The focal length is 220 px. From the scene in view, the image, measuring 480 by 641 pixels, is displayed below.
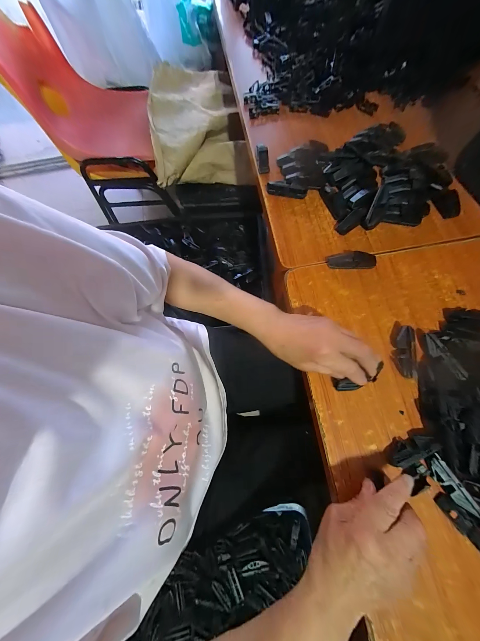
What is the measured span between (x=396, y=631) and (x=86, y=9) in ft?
4.58

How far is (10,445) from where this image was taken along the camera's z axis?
0.12 metres

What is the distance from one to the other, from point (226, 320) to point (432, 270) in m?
0.35

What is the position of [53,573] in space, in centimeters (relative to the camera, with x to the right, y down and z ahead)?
(-11.6, 15.7, 13.4)

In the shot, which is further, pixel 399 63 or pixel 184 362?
pixel 399 63

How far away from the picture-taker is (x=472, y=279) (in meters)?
0.34

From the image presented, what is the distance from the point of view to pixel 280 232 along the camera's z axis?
1.262 ft

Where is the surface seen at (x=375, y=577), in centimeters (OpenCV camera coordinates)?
(12.7, 24.0, 20.2)

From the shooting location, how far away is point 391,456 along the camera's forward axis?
0.919ft

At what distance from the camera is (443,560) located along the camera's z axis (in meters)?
0.25

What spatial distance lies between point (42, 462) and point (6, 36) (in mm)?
1138

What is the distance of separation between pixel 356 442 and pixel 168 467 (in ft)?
0.78

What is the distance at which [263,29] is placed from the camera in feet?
1.78

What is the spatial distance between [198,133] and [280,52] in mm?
296

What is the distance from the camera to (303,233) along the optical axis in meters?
0.38

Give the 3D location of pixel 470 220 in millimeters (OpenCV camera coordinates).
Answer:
(403, -174, 378)

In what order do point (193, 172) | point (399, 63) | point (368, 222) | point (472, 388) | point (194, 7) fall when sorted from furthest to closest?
point (194, 7), point (193, 172), point (399, 63), point (368, 222), point (472, 388)

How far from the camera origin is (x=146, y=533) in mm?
189

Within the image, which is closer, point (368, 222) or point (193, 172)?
point (368, 222)

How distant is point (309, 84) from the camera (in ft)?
1.52

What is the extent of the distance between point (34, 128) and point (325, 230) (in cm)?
207.8

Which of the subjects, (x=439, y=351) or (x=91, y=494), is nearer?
(x=91, y=494)

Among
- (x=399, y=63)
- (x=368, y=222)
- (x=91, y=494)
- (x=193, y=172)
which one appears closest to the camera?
(x=91, y=494)
